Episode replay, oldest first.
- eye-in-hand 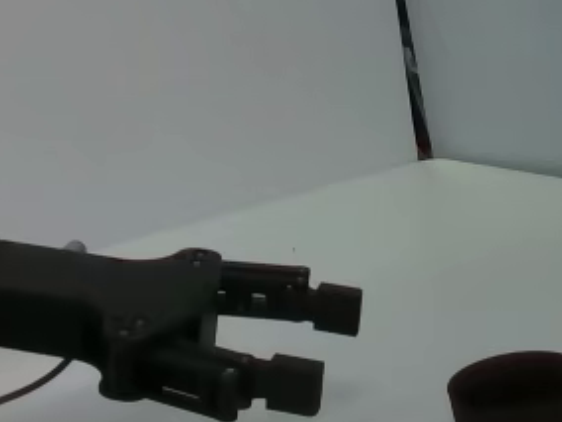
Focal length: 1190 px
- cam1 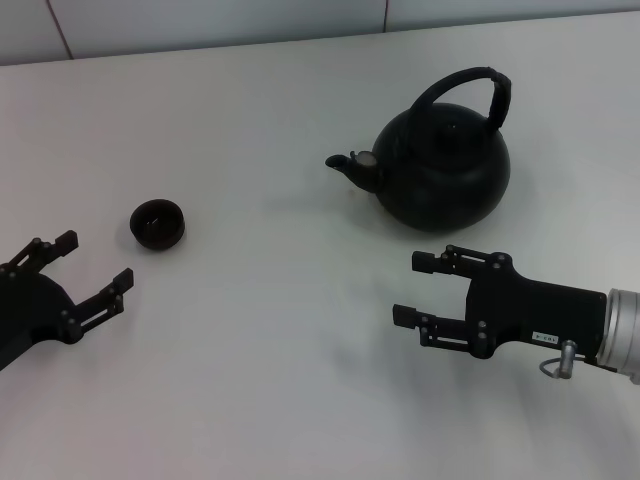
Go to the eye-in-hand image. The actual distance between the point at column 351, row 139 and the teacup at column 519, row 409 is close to 56.1 cm.
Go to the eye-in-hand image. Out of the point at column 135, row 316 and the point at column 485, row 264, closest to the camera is the point at column 135, row 316.
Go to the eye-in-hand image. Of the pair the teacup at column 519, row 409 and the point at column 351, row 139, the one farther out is the point at column 351, row 139.
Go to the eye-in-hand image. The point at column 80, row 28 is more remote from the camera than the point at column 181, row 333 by 40.2 cm.
